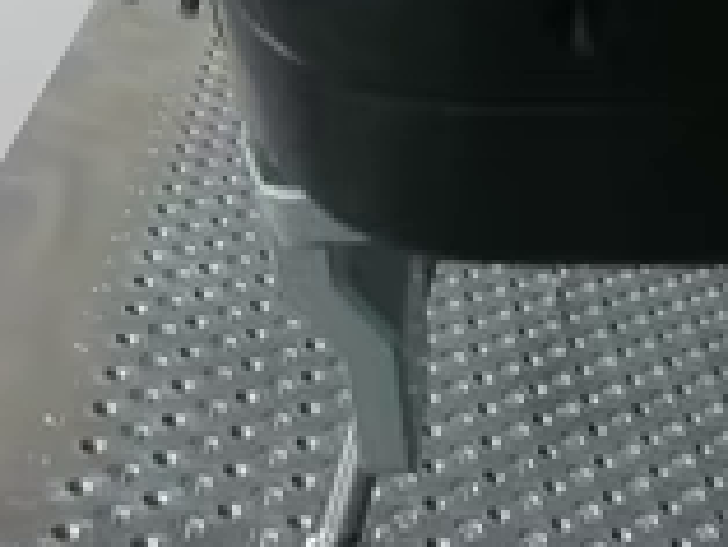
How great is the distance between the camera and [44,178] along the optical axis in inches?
21.93

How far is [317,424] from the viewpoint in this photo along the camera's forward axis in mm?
449

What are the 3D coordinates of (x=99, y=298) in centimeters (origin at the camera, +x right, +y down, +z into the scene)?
(-8.7, 0.9, 48.8)

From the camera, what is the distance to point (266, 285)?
20.61 inches

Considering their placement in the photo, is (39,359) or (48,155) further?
(48,155)

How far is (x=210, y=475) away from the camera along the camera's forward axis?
16.30 inches

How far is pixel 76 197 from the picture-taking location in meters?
0.551

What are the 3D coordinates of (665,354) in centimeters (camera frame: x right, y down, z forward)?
(11.8, 3.1, 54.3)

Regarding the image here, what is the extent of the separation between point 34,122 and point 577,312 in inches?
9.16

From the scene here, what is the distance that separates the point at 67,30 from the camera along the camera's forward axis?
1.292 m

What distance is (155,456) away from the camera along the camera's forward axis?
1.369 feet

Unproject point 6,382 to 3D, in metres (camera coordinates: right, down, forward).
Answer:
(-0.104, 0.033, 0.434)

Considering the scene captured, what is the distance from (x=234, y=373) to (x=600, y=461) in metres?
0.125

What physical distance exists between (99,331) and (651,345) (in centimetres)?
21.2

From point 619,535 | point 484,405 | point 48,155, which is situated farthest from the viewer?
point 48,155

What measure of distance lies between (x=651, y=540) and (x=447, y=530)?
2.66 inches

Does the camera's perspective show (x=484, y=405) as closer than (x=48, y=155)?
Yes

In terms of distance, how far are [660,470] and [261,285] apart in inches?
6.29

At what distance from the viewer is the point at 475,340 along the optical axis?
51.9 cm

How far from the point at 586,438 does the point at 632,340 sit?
8.3 centimetres

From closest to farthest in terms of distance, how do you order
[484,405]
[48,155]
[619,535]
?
[619,535] < [484,405] < [48,155]

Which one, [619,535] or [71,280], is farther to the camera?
[71,280]

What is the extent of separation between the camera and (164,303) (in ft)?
1.634
